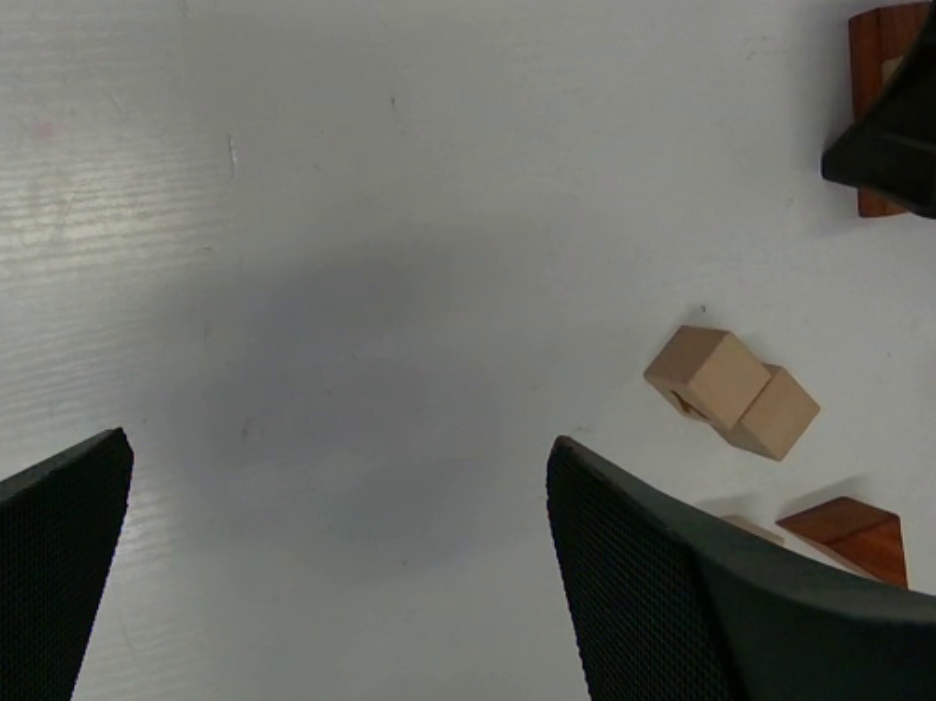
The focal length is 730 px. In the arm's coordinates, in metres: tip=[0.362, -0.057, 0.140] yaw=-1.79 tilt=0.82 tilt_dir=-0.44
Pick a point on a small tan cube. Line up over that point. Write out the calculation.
Small tan cube: at (709, 376)
Spot straight below the gripper: (268, 376)
Offset right in the picture: about 0.173 m
Offset up in the picture: about 0.001 m
Picture right, in the arm's axes = (cos(yaw), sin(yaw)) = (cos(-1.79), sin(-1.79)) = (-0.217, -0.976)
Picture up, in the arm's axes = (-sin(yaw), cos(yaw)) = (0.976, -0.217)
Move = offset right * picture right + offset up * picture up = 0.173 * (-0.217, -0.976) + 0.001 * (0.976, -0.217) = (-0.037, -0.169) m
Target = tip + move = (0.362, -0.057) + (-0.037, -0.169) = (0.325, -0.226) m
Distance to move = sqrt((-0.037)^2 + (-0.169)^2) = 0.173 m
Already lined up (within 0.02 m)? 0.173 >= 0.02, so no
